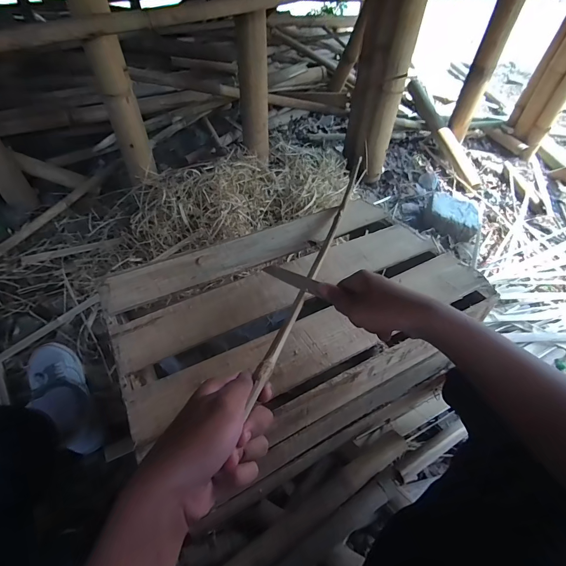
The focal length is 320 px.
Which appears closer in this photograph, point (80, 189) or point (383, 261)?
point (383, 261)

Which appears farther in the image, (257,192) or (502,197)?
(502,197)

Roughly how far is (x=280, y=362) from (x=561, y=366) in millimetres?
924

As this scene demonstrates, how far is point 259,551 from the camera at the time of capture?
1.697 ft

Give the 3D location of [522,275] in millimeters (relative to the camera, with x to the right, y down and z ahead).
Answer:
(932, -29, 1251)

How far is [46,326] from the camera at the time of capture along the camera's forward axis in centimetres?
88.7

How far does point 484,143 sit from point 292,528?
216.7 centimetres

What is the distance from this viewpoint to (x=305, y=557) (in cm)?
57.1

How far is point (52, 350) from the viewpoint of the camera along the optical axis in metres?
0.77

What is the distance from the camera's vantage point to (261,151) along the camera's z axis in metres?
1.27

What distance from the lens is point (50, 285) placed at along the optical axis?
1023 millimetres

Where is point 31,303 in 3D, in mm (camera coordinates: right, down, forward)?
(-735, 59, 953)

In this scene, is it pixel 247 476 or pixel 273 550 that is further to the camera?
pixel 273 550

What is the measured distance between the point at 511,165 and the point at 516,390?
1.86 m

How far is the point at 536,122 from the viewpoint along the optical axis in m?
1.72

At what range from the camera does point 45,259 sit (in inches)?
42.92

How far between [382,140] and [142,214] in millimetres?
1008

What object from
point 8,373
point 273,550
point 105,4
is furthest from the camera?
point 105,4

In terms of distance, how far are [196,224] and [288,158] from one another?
0.51m

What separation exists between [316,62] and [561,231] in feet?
4.92

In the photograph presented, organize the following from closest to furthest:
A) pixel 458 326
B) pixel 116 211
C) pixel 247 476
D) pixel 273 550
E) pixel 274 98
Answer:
1. pixel 247 476
2. pixel 458 326
3. pixel 273 550
4. pixel 116 211
5. pixel 274 98

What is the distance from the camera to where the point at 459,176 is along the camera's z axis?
61.42 inches

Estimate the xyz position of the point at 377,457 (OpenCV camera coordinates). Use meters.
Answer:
(0.186, 0.345, 0.639)
